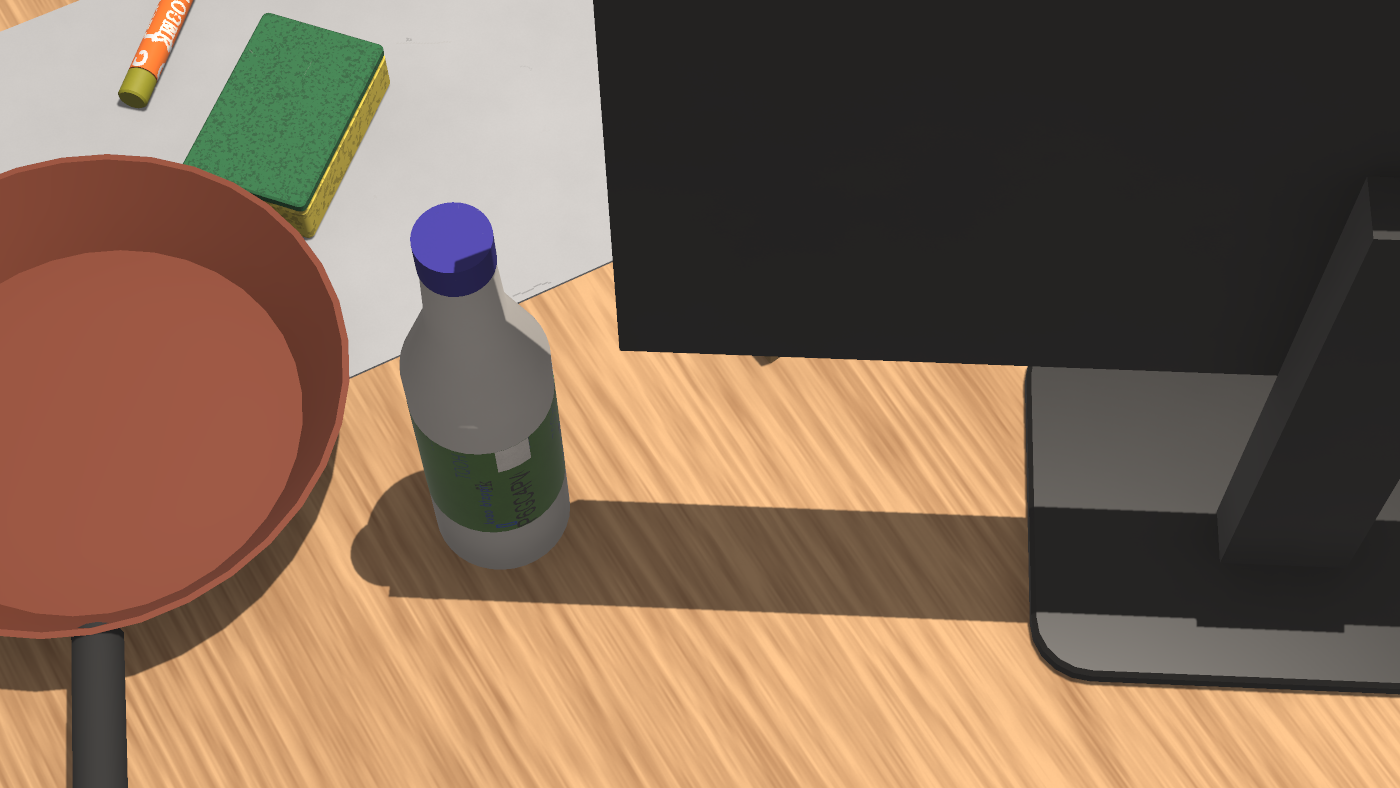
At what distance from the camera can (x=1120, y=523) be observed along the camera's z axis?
40.65 inches

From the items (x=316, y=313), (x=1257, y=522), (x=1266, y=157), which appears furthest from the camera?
(x=316, y=313)

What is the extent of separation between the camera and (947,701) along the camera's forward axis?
3.297 feet

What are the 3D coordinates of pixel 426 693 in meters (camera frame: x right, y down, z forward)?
(-0.118, 0.129, 1.008)

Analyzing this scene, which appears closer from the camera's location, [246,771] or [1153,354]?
[1153,354]

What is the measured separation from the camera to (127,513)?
1043 millimetres

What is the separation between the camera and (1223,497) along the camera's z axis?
1.02 meters

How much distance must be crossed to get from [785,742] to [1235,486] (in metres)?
0.22

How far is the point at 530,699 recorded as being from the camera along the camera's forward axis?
3.303ft

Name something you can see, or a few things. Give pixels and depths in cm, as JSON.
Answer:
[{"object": "bottle", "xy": [482, 399], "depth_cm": 90.3}]

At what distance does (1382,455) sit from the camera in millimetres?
925

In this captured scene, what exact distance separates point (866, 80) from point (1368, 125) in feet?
0.55

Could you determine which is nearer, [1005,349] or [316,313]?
[1005,349]

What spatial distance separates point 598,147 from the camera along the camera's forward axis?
44.74 inches

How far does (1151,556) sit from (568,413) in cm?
26.9

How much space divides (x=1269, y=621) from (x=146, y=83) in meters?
0.59

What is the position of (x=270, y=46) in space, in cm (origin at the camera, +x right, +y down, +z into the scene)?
(-20.7, -16.7, 112.8)

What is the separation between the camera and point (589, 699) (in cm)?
100.6
